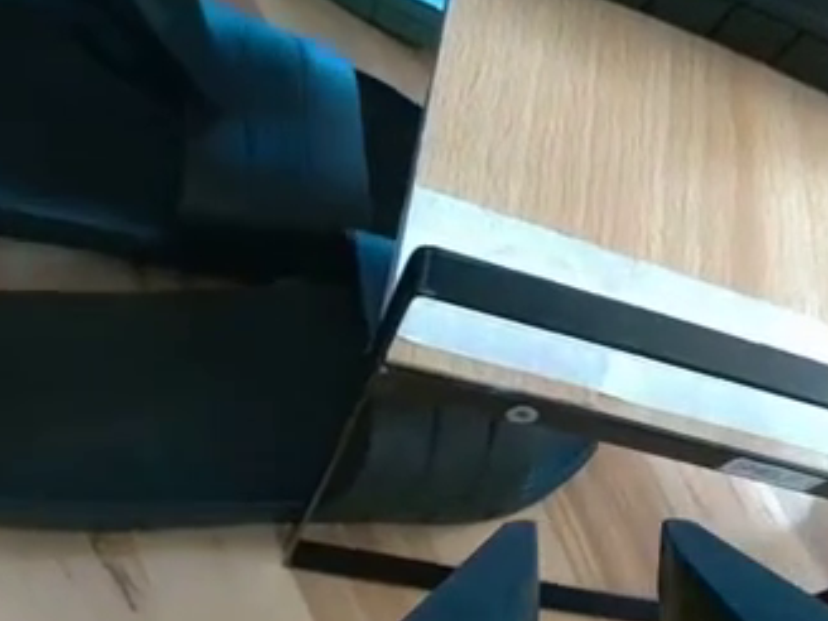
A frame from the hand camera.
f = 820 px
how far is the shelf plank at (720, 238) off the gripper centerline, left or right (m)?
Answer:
right: 0.047 metres
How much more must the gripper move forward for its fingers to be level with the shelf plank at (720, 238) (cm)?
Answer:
approx. 16.3 centimetres
